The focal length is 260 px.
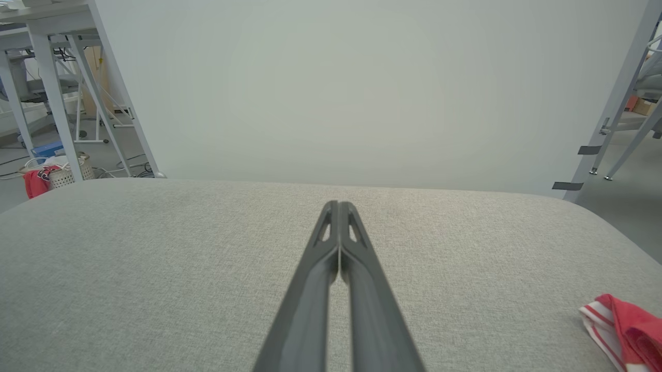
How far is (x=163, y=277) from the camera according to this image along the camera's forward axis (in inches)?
10.89

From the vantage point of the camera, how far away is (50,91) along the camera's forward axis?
938mm

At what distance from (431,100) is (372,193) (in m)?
0.280

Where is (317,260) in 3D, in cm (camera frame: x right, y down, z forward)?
(-0.4, 2.3, 7.6)

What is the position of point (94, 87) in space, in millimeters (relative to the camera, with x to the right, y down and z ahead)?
(-1186, -491, 1219)

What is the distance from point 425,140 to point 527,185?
0.913 ft

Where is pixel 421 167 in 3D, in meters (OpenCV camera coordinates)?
(0.232, -0.045, 0.643)

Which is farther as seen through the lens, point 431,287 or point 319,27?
point 319,27

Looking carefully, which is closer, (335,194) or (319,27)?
(335,194)

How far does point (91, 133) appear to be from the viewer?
7.160ft

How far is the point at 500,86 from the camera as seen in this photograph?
52.1 cm

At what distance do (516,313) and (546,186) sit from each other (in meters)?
0.531

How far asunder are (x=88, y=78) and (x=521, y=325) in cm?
179.7

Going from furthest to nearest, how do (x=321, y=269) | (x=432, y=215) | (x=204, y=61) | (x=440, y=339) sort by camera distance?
1. (x=204, y=61)
2. (x=432, y=215)
3. (x=440, y=339)
4. (x=321, y=269)

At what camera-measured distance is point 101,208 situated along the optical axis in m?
0.415

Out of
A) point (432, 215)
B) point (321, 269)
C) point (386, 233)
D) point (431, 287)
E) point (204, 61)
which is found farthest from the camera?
point (204, 61)

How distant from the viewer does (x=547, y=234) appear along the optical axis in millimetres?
329

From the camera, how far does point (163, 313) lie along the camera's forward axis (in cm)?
23.9

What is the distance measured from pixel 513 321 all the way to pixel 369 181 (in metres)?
0.490

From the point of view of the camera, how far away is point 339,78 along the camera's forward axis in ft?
1.888

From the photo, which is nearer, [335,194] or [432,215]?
[432,215]

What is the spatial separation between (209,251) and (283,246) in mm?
91

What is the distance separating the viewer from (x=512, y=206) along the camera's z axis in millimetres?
396
